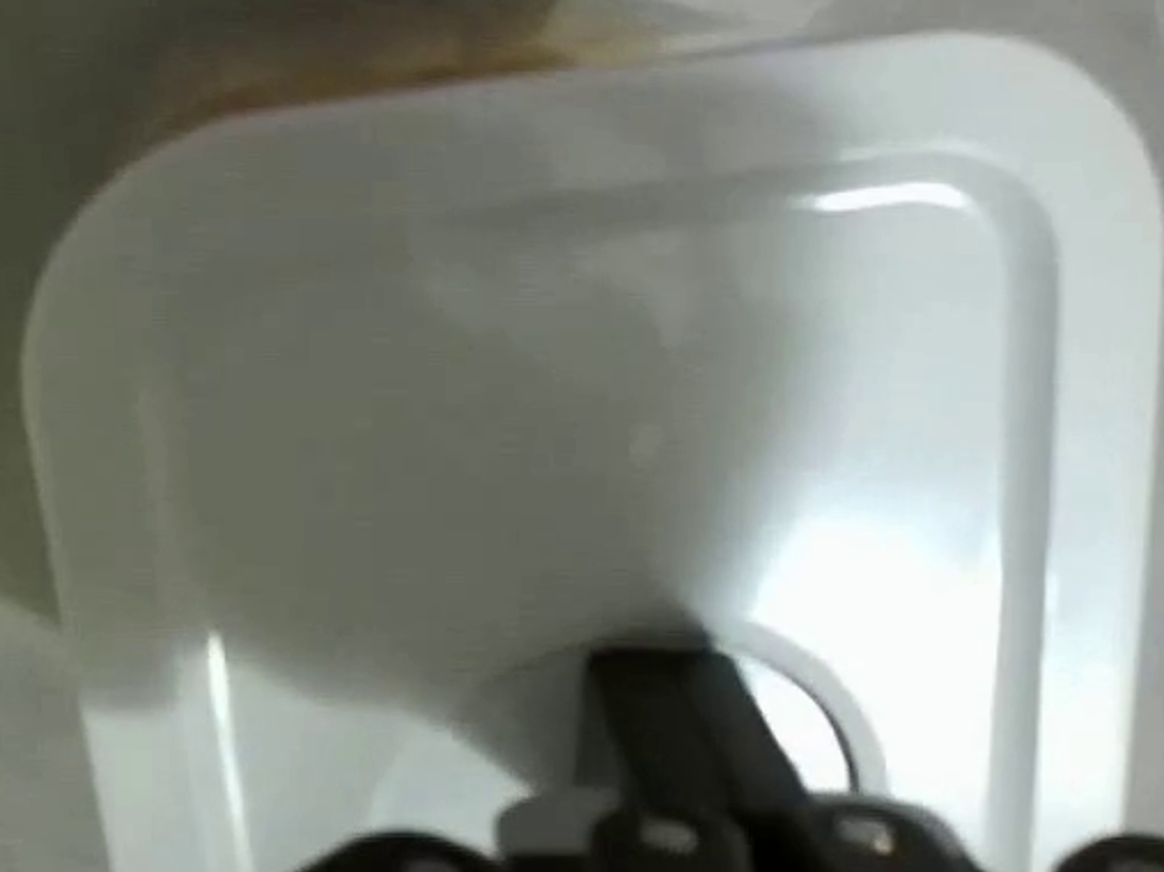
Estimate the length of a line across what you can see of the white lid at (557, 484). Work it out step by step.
Physical size ≈ 10.7 cm
Edges: (45, 516), (1154, 447)
Size in pixels = √((1154 − 45)² + (516 − 447)²) = 1111 px
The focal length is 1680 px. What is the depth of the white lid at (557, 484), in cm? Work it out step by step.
Distance = focal length × physical size / size in pixels = 1680 × 10.7 / 1111 = 16.2 cm
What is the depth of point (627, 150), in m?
0.151
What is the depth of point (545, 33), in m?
0.299
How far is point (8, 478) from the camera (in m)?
0.322
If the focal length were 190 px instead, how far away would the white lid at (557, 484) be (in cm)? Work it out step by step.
Distance = focal length × physical size / size in pixels = 190 × 10.7 / 1111 = 1.8 cm
